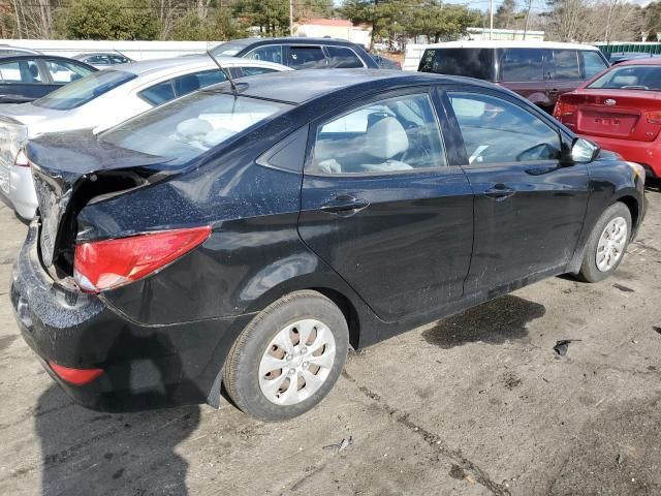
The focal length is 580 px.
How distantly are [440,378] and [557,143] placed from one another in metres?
1.78

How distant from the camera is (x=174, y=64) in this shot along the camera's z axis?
5.91m

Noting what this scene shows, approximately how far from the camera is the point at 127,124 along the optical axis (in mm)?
3461

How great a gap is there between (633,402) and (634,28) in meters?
67.5

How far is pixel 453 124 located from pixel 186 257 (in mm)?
1746

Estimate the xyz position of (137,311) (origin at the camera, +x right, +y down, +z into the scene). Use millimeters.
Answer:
(-757, 250, 2277)

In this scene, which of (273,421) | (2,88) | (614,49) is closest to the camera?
(273,421)

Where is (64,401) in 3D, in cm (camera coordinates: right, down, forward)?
(-140, 81, 305)

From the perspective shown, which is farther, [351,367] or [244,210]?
[351,367]

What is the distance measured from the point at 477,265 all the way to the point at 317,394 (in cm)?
123

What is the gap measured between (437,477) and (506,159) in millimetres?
1954

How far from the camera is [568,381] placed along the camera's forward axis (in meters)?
3.27

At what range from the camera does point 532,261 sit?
379 cm

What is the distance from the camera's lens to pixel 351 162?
2.91m

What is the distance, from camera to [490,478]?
8.30ft

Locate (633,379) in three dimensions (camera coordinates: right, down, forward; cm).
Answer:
(172, 75, 329)

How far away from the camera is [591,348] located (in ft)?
11.9

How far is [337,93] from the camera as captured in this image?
292cm

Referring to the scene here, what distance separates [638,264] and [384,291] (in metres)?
3.15

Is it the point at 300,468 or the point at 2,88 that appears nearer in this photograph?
the point at 300,468

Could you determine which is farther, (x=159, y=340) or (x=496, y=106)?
(x=496, y=106)

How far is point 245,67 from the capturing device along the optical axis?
6.62 metres

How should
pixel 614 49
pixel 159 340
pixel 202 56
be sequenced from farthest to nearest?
pixel 614 49 > pixel 202 56 > pixel 159 340
